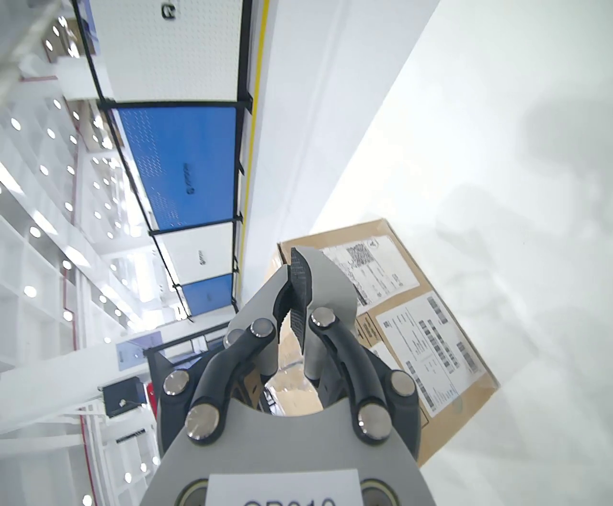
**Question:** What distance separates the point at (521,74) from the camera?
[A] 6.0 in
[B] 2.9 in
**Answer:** [A] 6.0 in

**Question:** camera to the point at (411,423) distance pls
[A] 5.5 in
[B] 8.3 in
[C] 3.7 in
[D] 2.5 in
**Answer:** [D] 2.5 in

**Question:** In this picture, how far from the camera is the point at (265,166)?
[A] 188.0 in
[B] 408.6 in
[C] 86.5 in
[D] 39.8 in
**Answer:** [C] 86.5 in

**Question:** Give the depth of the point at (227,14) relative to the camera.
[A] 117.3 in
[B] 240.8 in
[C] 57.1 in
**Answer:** [C] 57.1 in

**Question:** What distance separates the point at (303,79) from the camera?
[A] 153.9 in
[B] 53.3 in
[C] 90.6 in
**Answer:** [B] 53.3 in

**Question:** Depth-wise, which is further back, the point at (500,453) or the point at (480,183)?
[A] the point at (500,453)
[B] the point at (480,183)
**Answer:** [A] the point at (500,453)

